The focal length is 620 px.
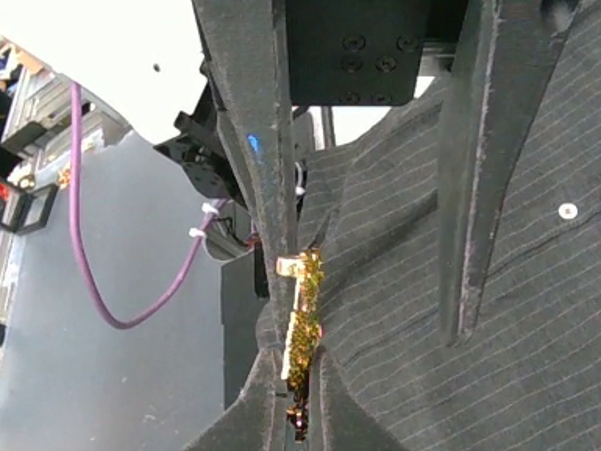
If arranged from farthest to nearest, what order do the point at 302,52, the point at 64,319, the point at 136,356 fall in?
the point at 64,319 → the point at 136,356 → the point at 302,52

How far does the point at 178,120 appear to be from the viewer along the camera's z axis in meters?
0.453

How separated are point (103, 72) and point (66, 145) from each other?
1.758ft

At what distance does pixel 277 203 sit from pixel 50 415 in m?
0.609

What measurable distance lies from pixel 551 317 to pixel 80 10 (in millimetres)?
360

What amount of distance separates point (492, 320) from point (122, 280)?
1.417ft

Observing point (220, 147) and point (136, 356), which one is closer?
point (220, 147)

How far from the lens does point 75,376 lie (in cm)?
65.0

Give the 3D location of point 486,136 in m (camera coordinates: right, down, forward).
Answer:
(0.041, -0.020, 0.138)

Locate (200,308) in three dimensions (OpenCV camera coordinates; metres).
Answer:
(-0.095, 0.079, 0.582)

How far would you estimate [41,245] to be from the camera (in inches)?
33.10

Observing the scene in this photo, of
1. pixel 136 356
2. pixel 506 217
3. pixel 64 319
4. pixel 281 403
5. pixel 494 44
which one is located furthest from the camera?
pixel 64 319

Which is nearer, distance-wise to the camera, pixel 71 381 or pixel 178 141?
pixel 178 141

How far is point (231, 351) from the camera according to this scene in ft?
1.737

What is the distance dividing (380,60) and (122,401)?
0.502 meters

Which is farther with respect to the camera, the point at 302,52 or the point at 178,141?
the point at 178,141

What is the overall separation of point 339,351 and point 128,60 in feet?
0.839

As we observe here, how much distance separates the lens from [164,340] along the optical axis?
23.24 inches

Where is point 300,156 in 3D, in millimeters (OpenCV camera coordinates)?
(0, -64, 595)

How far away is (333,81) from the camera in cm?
17.7

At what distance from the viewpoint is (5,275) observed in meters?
0.862

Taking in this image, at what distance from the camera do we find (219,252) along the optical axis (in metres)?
0.602

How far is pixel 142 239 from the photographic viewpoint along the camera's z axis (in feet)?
2.287
